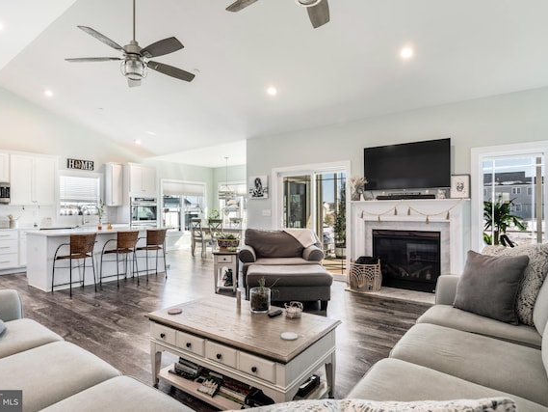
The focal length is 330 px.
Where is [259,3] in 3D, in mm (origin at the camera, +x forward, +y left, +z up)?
(3499, 157, 2154)

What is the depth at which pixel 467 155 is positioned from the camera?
4.65m

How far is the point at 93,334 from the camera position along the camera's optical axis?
315cm

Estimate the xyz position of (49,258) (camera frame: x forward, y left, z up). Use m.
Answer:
(4.88, 3.41, -0.79)

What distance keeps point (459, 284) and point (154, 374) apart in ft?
7.44

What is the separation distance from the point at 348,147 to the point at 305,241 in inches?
74.2

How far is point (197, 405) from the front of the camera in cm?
205

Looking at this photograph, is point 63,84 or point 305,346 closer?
point 305,346

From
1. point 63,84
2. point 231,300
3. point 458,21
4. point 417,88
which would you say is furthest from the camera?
point 63,84

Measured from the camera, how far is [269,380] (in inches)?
67.7

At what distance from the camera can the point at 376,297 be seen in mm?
4562

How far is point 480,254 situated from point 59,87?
7.28 metres

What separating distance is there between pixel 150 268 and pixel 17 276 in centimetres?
247

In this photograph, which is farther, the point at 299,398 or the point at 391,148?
the point at 391,148

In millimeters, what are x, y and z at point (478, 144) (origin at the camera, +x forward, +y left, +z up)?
(4583, -2784, 842)

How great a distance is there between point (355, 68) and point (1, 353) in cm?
438

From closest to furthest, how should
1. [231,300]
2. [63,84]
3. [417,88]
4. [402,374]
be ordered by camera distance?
[402,374] < [231,300] < [417,88] < [63,84]

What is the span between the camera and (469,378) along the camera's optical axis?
150 cm

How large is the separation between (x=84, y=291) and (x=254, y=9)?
14.7 ft

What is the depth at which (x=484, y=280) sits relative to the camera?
2.26 metres

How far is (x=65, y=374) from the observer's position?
146 centimetres

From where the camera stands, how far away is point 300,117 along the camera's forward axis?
5.67m

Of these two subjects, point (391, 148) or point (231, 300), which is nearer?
point (231, 300)
